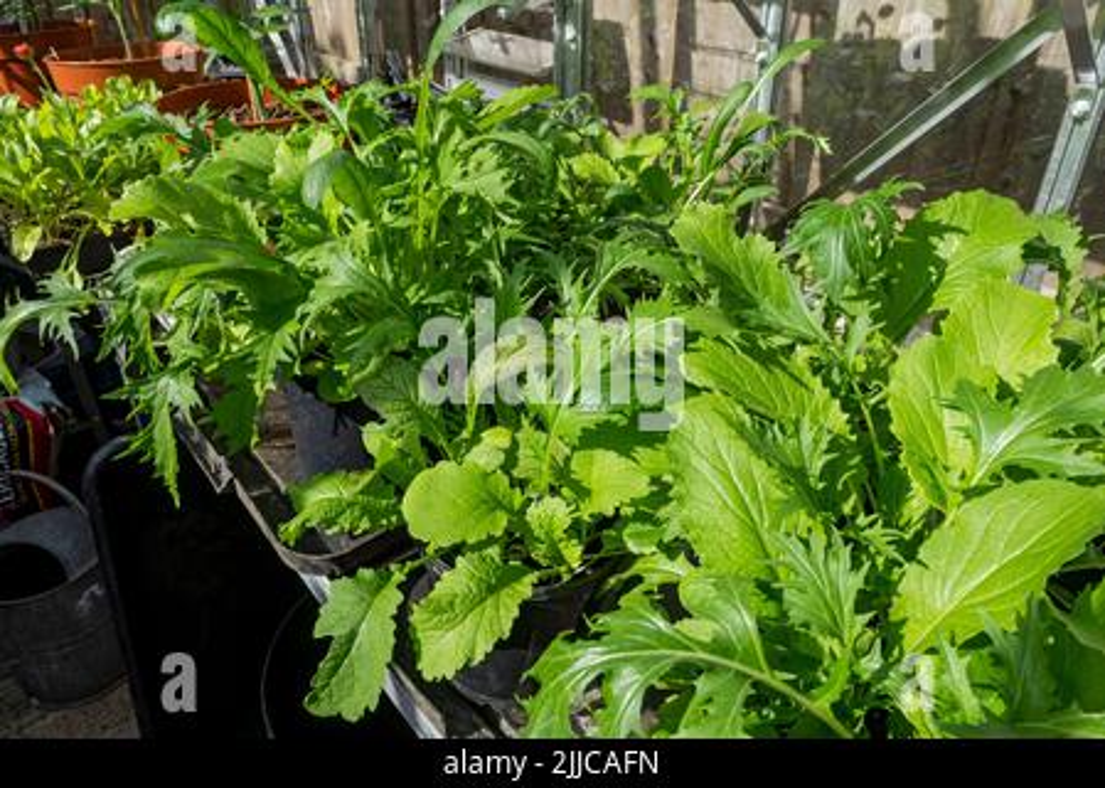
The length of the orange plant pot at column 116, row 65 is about 326 millimetres.
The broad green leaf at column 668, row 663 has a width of 88 millimetres.
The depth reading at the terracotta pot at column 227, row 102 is 1822 millimetres.
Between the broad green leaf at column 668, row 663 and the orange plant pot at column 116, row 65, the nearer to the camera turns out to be the broad green leaf.
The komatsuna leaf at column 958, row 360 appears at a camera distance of 777 millimetres.
